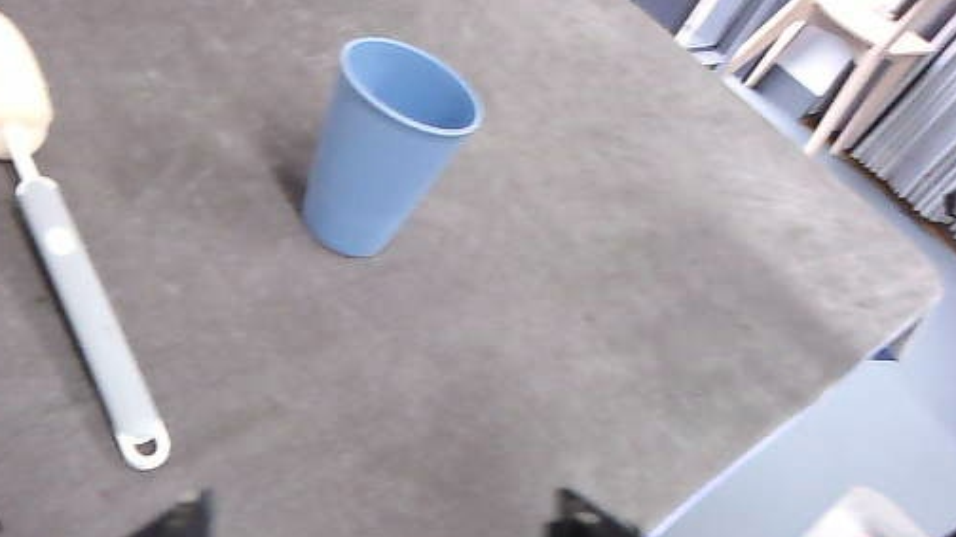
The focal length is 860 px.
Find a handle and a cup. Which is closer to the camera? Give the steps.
Handle: at (137, 429), depth ≈ 37.4 cm
Cup: at (378, 166), depth ≈ 47.2 cm
Comparison: 37.4 < 47.2
Closer to the camera: handle
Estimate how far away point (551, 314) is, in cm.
57.4
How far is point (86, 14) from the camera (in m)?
0.58
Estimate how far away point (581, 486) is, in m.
0.48
